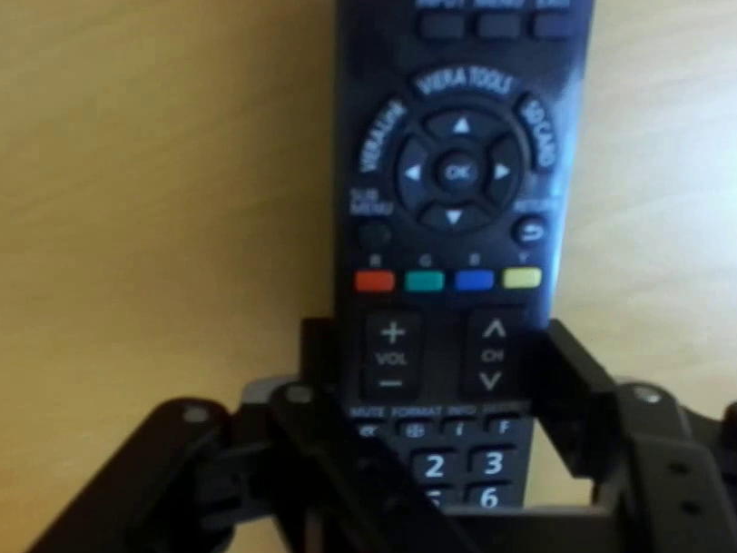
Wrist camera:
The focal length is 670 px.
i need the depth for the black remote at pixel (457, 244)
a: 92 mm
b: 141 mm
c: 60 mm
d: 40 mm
b

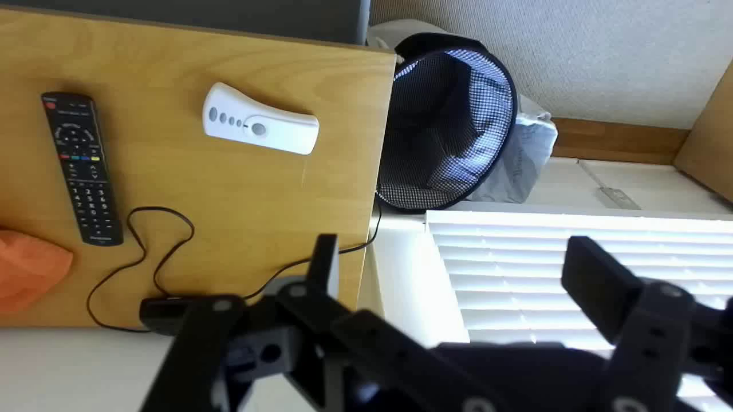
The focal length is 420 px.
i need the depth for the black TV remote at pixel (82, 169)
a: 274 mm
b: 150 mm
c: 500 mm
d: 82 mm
c

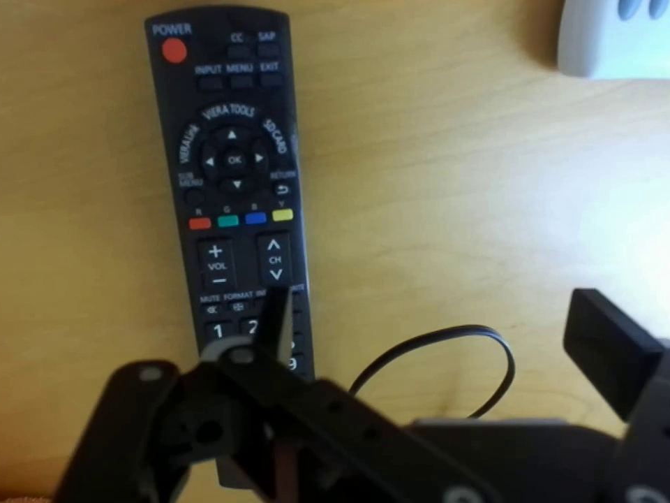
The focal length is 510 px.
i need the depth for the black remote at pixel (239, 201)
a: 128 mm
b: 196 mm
b

